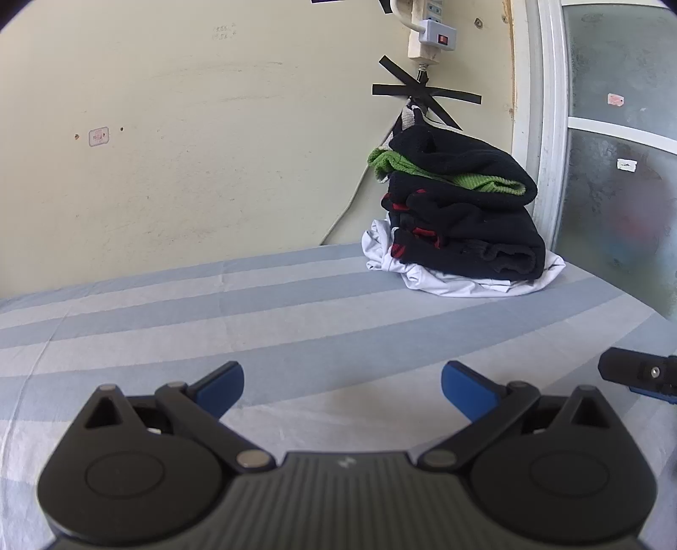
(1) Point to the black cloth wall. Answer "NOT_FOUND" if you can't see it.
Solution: NOT_FOUND
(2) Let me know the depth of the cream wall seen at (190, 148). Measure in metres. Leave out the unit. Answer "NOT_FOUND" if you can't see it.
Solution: 0.369
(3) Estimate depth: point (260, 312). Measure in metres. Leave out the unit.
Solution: 0.306
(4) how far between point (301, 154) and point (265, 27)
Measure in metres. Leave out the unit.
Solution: 0.212
